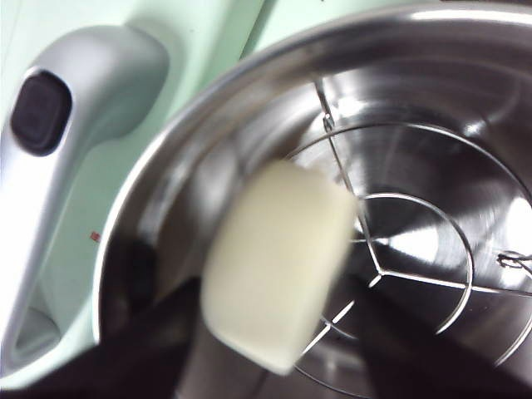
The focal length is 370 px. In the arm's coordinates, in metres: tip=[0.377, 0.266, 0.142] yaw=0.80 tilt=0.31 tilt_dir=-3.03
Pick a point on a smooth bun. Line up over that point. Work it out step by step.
Smooth bun: at (279, 261)
Going straight down, the gripper lands at: (275, 288)
Gap right in the image: about 0.005 m
Gap up in the image: about 0.016 m
Image right, in the arm's axes = (cos(yaw), sin(yaw)) = (cos(0.80), sin(0.80)) = (0.697, 0.717)
Image up, in the arm's axes = (-sin(yaw), cos(yaw)) = (-0.717, 0.697)
Move = gap right * image right + gap up * image up = 0.005 * (0.697, 0.717) + 0.016 * (-0.717, 0.697) = (-0.008, 0.015) m
New position = tip + move = (0.377, 0.266) + (-0.008, 0.015) = (0.369, 0.281) m
Length of the move = sqrt((-0.008)^2 + 0.015^2) = 0.017 m
Already lined up (within 0.02 m)? 0.017 < 0.02, so yes
